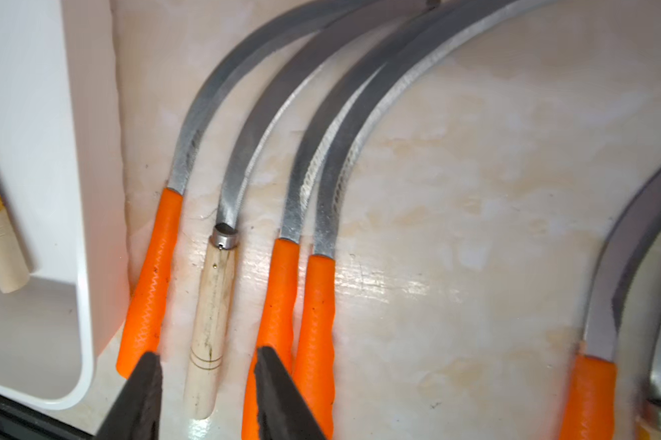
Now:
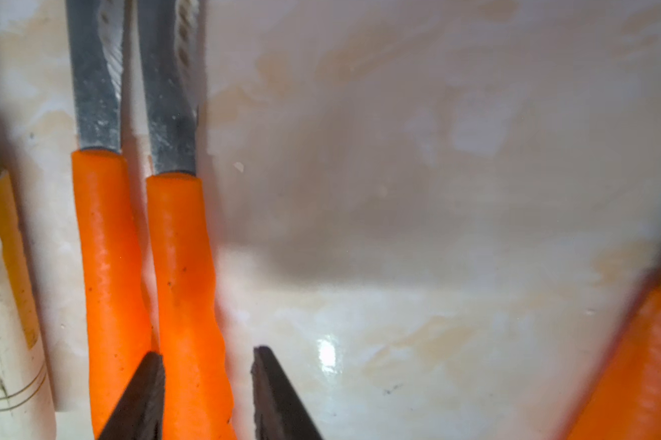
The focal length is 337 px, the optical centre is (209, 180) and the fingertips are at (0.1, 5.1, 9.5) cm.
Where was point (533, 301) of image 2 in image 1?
[515, 354]
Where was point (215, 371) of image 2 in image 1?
[325, 369]
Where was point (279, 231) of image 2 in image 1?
[370, 293]
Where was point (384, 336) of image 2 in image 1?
[429, 365]
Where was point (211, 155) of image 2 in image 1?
[340, 250]
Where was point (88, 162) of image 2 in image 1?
[282, 244]
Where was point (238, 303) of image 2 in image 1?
[344, 332]
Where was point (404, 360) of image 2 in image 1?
[442, 384]
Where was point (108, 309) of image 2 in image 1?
[277, 318]
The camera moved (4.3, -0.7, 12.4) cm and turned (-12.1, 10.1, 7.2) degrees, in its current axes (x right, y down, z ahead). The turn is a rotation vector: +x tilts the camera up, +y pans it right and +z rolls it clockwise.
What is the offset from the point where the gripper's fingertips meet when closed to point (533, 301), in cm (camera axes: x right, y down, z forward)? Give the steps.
Match in image 1: (515, 354)
Lens distortion: small
Corrected for the turn = (515, 354) rotated by (12.1, -10.1, -7.2) degrees = (417, 228)
Disparity in x = 417 - 533 = -116 px
Pixels from centre = 417 - 209 = 208 px
Depth = (focal length * move right - pixels from centre * move ahead) / disparity = (337 * 4.3 - 208 * 12.4) / (-116) = (1449.1 - 2579.2) / (-116) = -1130.1 / (-116) = 9.7 cm
Right of the camera ≈ 9.4 cm
Down from the camera ≈ 3.3 cm
Offset = (right, down, depth) - fingertips = (9.4, 3.3, 9.7) - (0.1, 5.1, 9.5) = (9.3, -1.8, 0.2) cm
Between the fingers? no
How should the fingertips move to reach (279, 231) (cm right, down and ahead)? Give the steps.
Match in image 1: (370, 293)
Lens distortion: small, but non-square pixels can throw off triangulation
Depth by eye ≈ 10.2 cm
Right of the camera = (x - centre x) * depth / focal length = (279 - 209) * 10.2 / 337 = 2.1 cm
Down from the camera = (y - centre y) * depth / focal length = (231 - 180) * 10.2 / 337 = 1.5 cm
Offset = (right, down, depth) - fingertips = (2.1, 1.5, 10.2) - (0.1, 5.1, 9.5) = (2.0, -3.6, 0.7) cm
Between the fingers? no
